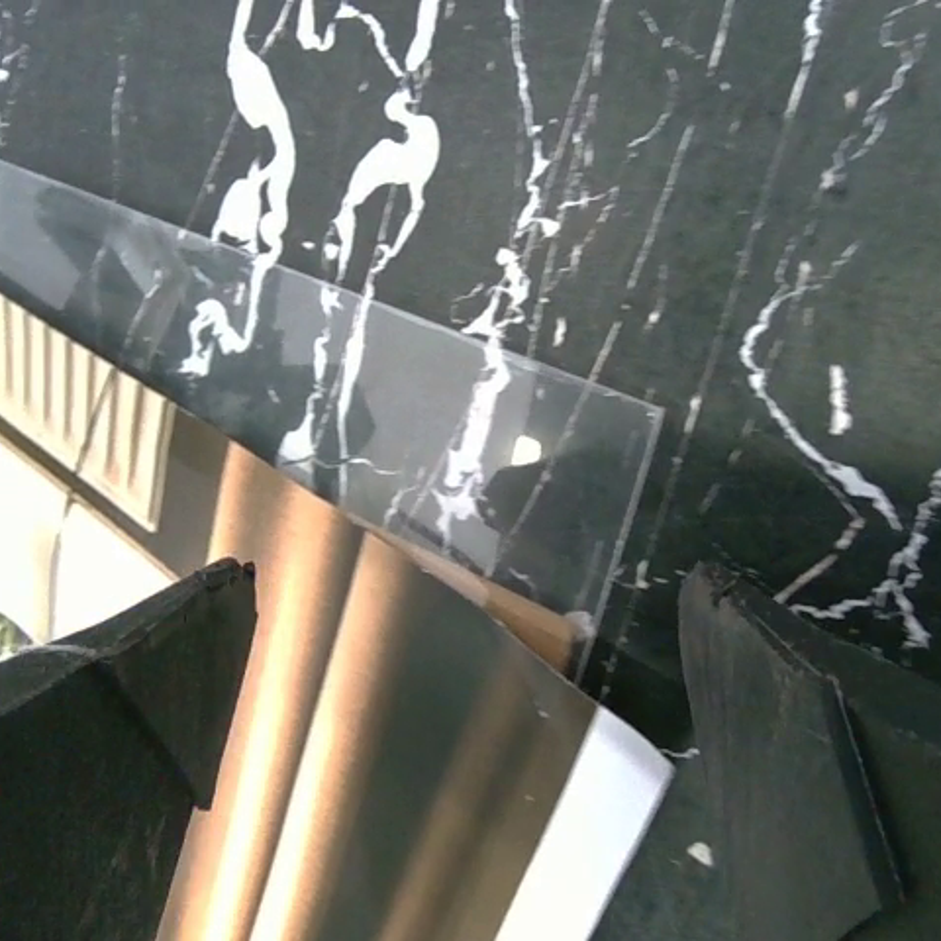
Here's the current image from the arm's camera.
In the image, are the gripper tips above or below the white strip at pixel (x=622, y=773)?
above
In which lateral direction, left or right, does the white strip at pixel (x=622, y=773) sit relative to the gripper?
right
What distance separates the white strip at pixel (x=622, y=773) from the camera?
0.161 metres
